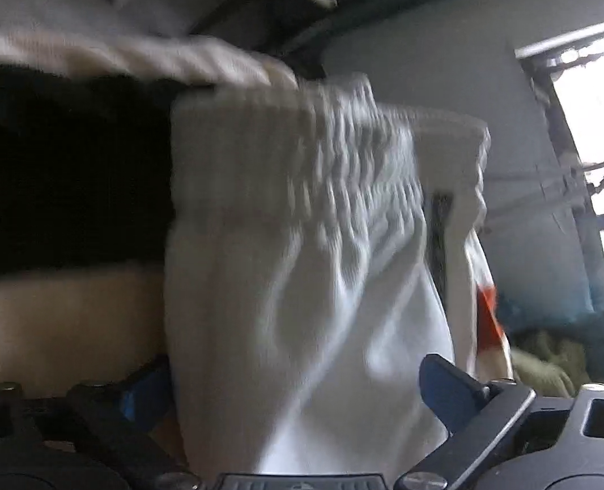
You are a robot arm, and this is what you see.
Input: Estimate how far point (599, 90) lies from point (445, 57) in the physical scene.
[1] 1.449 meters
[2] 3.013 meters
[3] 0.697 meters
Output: [3]
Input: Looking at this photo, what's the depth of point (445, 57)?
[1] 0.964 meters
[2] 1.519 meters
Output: [2]
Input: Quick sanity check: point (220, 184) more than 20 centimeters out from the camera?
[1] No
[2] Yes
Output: [1]
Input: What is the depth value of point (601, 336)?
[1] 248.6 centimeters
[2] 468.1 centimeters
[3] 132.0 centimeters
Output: [3]
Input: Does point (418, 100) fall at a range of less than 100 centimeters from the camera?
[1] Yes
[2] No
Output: [2]
